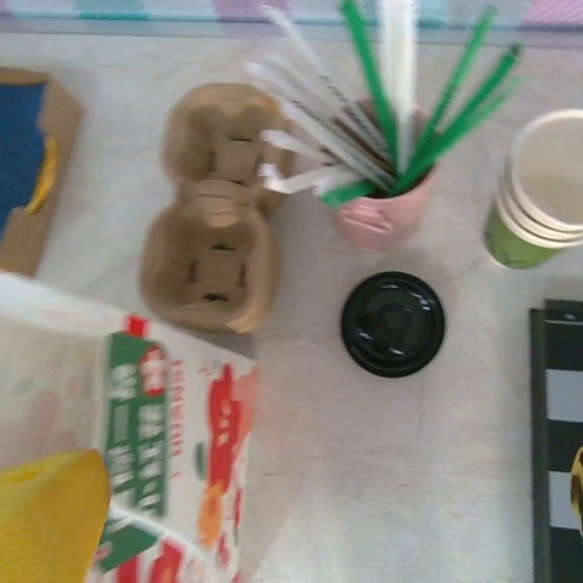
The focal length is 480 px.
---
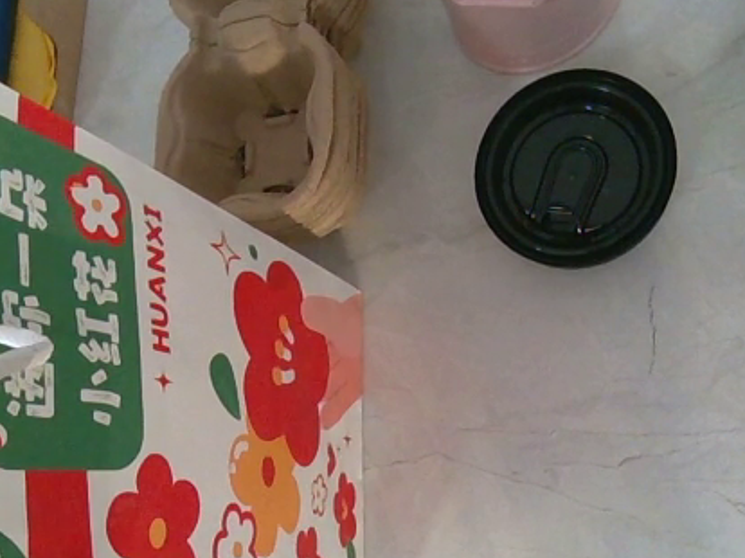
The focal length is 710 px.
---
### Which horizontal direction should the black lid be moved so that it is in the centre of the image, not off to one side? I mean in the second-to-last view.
left

